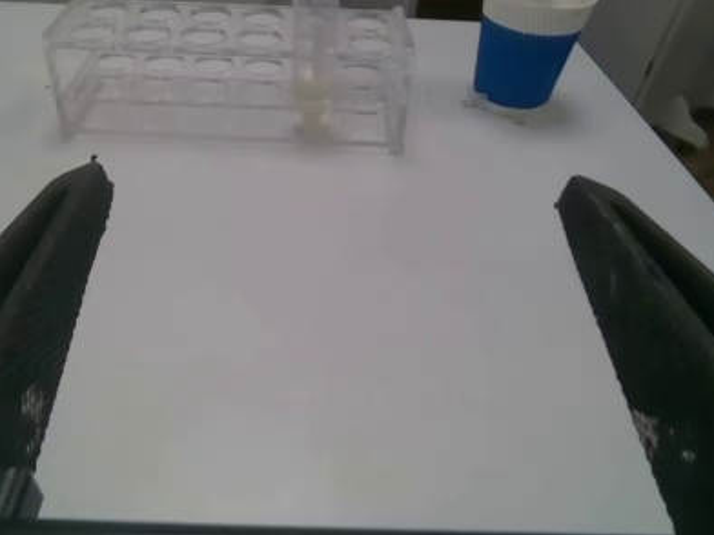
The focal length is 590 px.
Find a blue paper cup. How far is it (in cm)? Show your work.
Position in the image: (530, 26)
Edge pixels: (481, 35), (573, 45)
Size in the image = √((573 − 481)² + (45 − 35)²) = 93 px
Physical size ≈ 6.4 cm
Distance = focal length × physical size / size in the image = 590 × 6.4 / 93 = 40.6 cm
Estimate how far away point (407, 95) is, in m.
0.393
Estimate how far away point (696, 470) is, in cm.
7.8
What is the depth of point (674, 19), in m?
1.438
